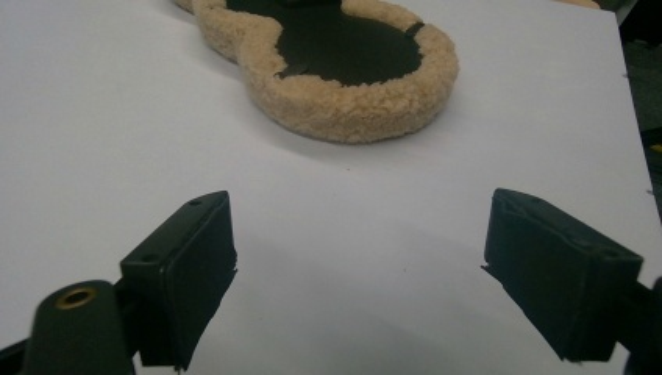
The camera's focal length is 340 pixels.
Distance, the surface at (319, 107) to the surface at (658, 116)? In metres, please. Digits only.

1.990

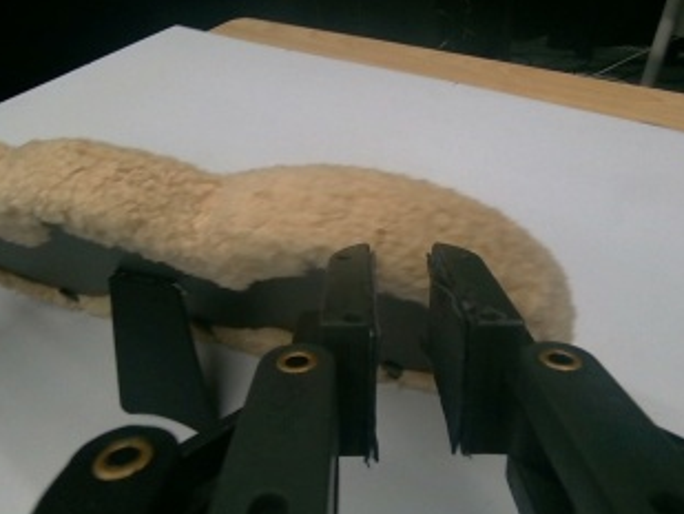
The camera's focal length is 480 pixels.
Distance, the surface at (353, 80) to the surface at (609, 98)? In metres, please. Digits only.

0.224

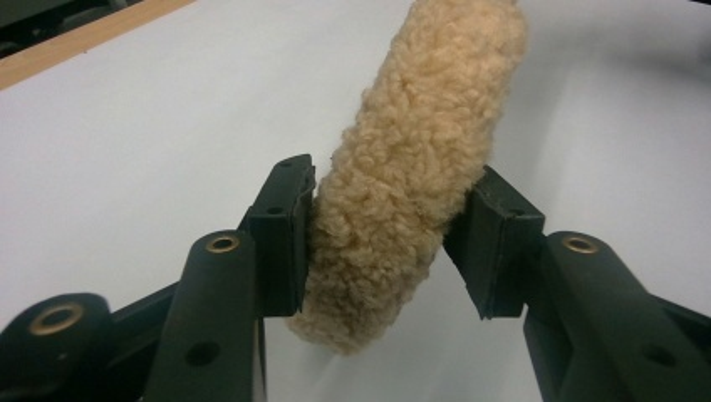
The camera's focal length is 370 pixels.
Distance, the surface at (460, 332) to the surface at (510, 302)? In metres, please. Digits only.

0.087

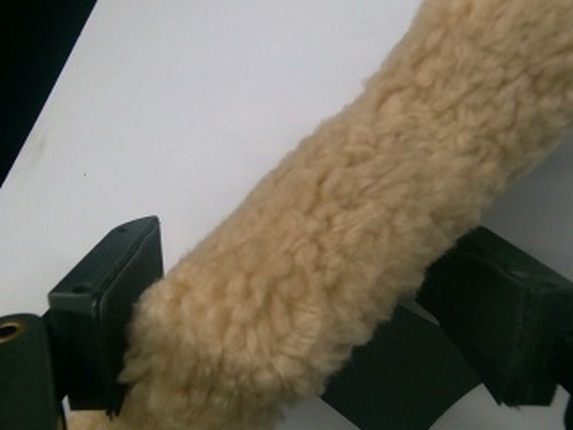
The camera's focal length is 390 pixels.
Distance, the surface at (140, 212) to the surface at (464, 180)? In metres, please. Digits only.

0.238

